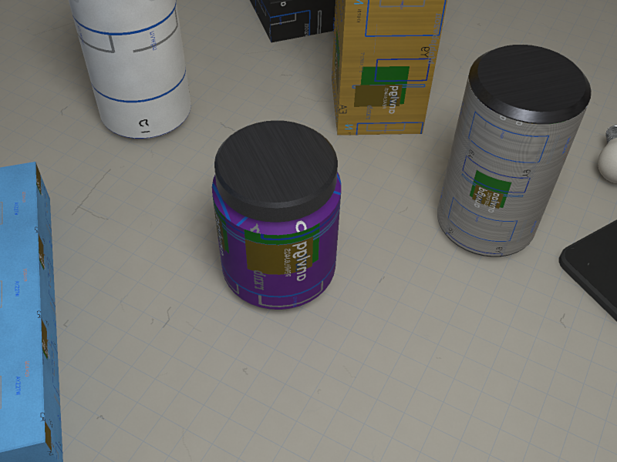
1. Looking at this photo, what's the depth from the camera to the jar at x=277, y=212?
Depth: 365 millimetres.
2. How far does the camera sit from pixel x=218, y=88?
About 568 millimetres from the camera.
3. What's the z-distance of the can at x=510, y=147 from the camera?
About 387 millimetres from the camera.
